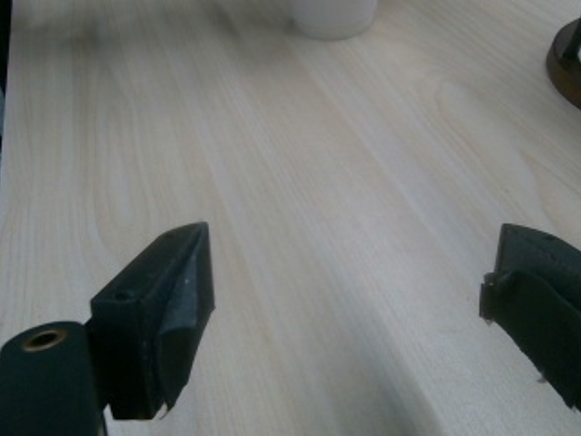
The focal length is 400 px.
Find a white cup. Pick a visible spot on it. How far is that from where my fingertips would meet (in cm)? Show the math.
Where the fingertips would meet: pixel (346, 241), depth ≈ 11.2 cm
White cup: pixel (327, 19), depth ≈ 26.5 cm
Ahead = object depth − fingertip depth = 26.5 − 11.2 = 15.3 cm
Right of the fingertips ≈ 0.0 cm
Down from the fingertips ≈ -14.0 cm
Total distance = √(ahead² + right² + down²) = √(15.3² + 0.0² + (-14.0)²) = 20.7 cm
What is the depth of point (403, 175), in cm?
19.5
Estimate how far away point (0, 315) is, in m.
0.165
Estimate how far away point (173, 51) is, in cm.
27.3
